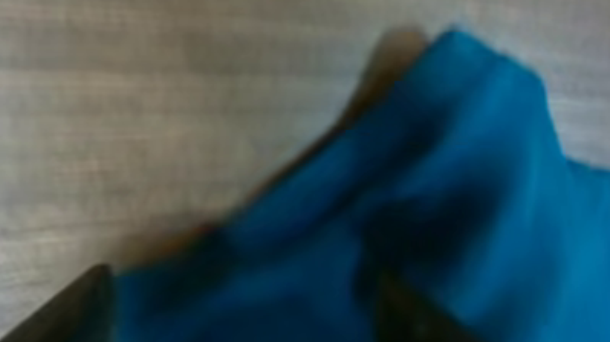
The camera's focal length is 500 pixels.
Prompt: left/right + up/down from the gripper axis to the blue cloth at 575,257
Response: You'd move 5.6 in right and 3.1 in down.

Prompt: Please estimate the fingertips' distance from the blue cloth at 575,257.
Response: Around 7.4 in, I'd say.

